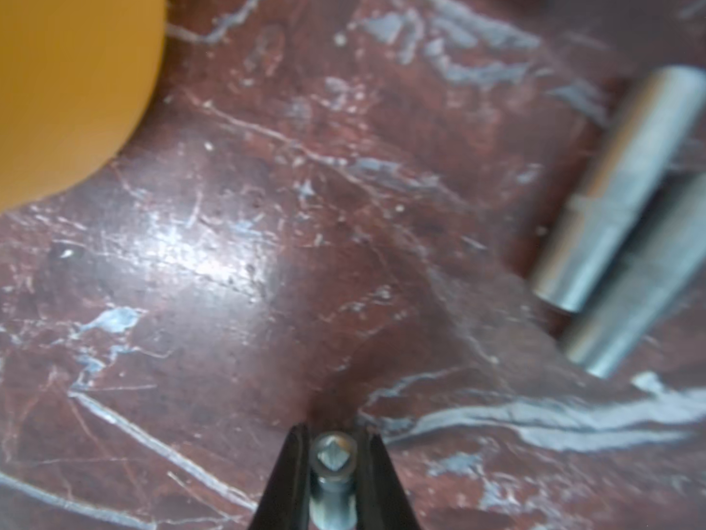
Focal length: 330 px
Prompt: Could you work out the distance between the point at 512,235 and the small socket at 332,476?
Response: Roughly 72 millimeters

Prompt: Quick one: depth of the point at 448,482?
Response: Roughly 112 millimeters

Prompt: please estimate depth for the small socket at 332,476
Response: Roughly 85 millimeters

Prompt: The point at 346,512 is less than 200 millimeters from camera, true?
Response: Yes

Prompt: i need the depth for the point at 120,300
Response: Roughly 89 millimeters

